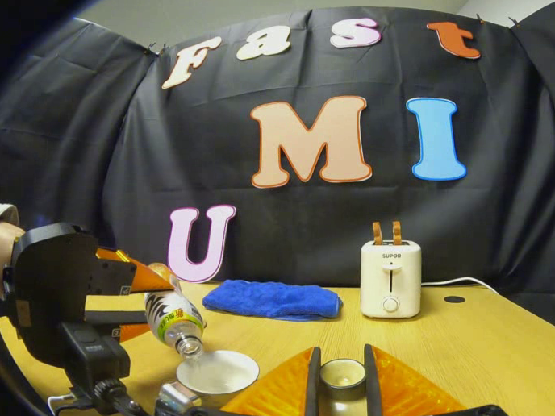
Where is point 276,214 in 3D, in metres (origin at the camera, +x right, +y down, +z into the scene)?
(-0.005, 0.023, 0.882)

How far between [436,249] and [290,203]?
0.495 m

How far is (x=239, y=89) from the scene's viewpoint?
996 mm

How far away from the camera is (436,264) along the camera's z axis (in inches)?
24.87

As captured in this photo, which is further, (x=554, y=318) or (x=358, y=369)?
(x=554, y=318)

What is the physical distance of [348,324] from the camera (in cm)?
45.5

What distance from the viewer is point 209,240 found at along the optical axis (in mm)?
989

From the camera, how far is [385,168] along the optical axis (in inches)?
28.90

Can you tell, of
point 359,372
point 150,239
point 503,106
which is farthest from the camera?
point 150,239

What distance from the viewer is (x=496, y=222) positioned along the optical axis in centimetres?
53.7

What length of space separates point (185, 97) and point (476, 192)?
52.36 inches

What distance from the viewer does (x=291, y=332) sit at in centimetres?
44.0

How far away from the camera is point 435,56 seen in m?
0.683

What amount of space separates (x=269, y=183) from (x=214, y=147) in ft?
1.030

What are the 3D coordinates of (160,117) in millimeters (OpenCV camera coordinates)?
(-656, -552, 1203)

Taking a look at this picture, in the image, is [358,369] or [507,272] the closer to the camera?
[358,369]

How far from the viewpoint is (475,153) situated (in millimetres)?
592

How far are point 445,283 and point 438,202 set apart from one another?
28.3cm

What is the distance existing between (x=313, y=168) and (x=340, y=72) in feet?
1.484

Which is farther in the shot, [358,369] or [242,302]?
[242,302]

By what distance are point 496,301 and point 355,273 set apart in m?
0.452

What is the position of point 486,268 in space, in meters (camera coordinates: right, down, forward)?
(0.603, 0.191, 0.548)

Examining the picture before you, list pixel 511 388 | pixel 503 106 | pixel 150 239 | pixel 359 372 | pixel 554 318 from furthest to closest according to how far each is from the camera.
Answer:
pixel 150 239 → pixel 503 106 → pixel 554 318 → pixel 511 388 → pixel 359 372
